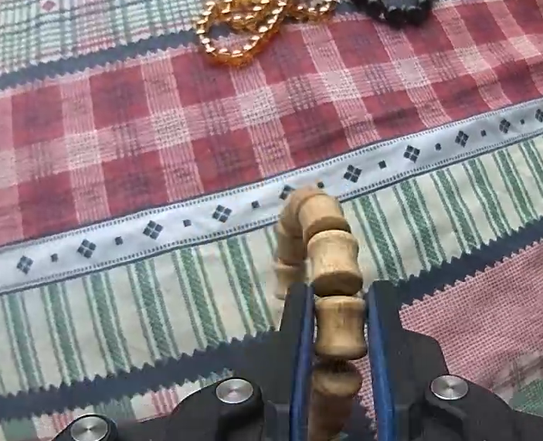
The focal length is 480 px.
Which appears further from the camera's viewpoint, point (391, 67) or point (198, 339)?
point (391, 67)

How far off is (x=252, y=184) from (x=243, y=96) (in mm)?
48

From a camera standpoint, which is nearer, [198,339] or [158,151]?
[198,339]

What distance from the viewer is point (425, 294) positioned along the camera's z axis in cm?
21.5

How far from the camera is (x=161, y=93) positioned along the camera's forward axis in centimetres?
23.4

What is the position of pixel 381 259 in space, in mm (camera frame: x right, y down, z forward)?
(50, 19, 217)

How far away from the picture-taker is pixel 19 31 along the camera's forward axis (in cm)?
23.7

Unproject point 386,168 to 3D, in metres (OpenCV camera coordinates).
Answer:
(0.056, -0.025, 0.229)

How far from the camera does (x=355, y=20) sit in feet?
0.848

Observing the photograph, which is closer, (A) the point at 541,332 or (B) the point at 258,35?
(A) the point at 541,332

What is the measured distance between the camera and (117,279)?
8.09 inches

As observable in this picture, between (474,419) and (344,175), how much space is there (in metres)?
0.167

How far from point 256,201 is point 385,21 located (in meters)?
0.137

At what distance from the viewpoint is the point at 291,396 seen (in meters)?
0.085

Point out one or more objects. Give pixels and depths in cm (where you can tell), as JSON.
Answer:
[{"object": "pale wooden bead bracelet", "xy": [320, 252]}, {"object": "plaid patchwork cloth", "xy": [184, 127], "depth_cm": 23.0}, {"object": "gold bead chain", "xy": [262, 0]}]

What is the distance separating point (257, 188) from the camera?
0.224 metres

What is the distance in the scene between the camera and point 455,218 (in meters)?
0.224

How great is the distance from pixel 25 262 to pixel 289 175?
0.134m
